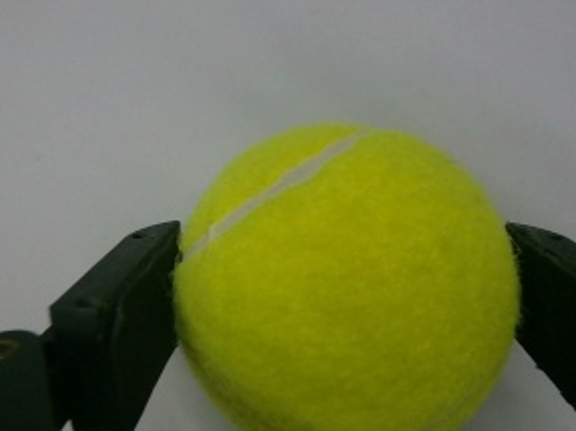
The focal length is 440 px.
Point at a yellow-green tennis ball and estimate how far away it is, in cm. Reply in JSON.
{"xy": [348, 277], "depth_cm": 6.5}
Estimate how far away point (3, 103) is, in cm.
14.9
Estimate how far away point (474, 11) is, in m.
0.155
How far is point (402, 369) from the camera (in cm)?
6.6
